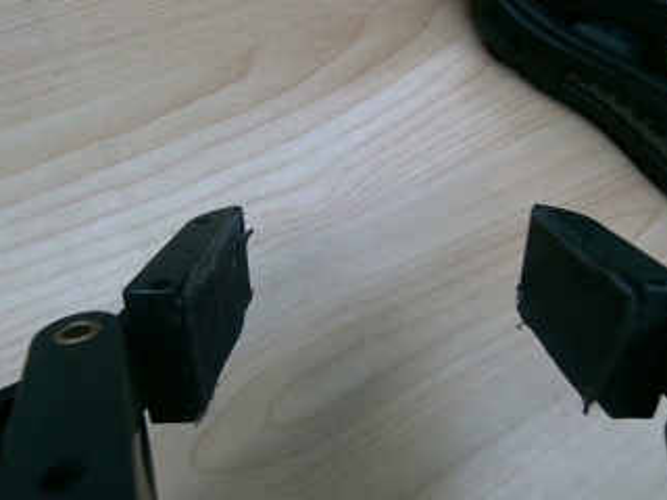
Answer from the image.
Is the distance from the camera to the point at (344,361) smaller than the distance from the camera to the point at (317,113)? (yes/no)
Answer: yes
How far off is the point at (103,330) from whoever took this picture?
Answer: around 7.3cm
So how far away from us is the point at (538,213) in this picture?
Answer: around 9.7cm
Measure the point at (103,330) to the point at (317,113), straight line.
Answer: around 12.0cm
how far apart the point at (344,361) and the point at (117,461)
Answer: around 8.8cm
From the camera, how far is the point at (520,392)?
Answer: around 13.1cm
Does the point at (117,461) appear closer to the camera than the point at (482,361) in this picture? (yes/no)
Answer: yes
